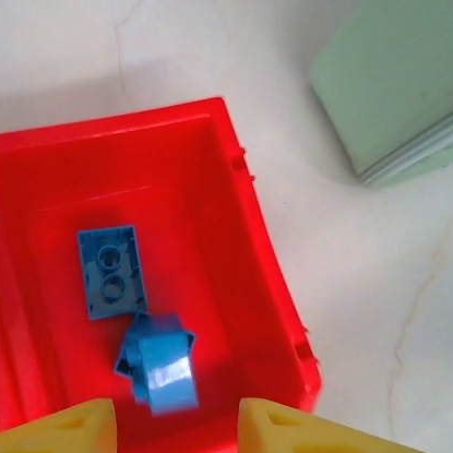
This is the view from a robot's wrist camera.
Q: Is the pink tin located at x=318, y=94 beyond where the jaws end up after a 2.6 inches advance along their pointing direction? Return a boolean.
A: I can't see the pink tin here.
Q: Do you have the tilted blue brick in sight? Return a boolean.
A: true
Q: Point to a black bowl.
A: The camera can't see the black bowl from here.
